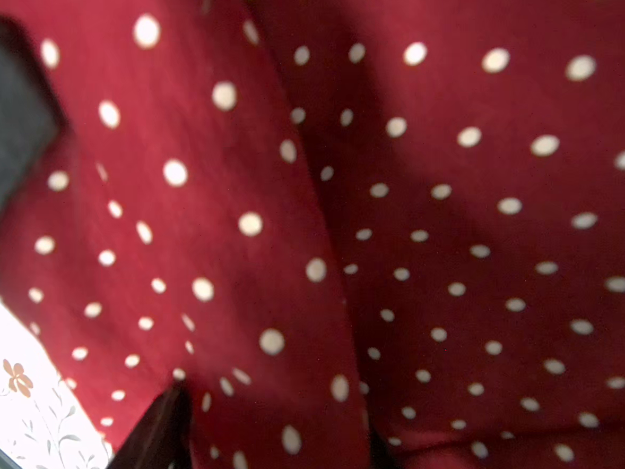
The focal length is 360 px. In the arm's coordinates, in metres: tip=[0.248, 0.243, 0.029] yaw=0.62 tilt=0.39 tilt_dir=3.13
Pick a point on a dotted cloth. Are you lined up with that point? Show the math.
Dotted cloth: pixel (437, 110)
Going straight down, the gripper lands at: (262, 414)
Offset right in the image ≈ 0.036 m
Offset up in the image ≈ 0.073 m
Image right, in the arm's axes = (cos(yaw), sin(yaw)) = (cos(0.62), sin(0.62)) = (0.814, 0.581)
Image up, in the arm's axes = (-sin(yaw), cos(yaw)) = (-0.581, 0.814)
Move = offset right * image right + offset up * image up = 0.036 * (0.814, 0.581) + 0.073 * (-0.581, 0.814) = (-0.013, 0.080) m
Target = tip + move = (0.248, 0.243) + (-0.013, 0.080) = (0.235, 0.323) m
Length of the move = sqrt((-0.013)^2 + 0.080^2) = 0.081 m
Lined up (within 0.02 m)? 0.081 >= 0.02, so no
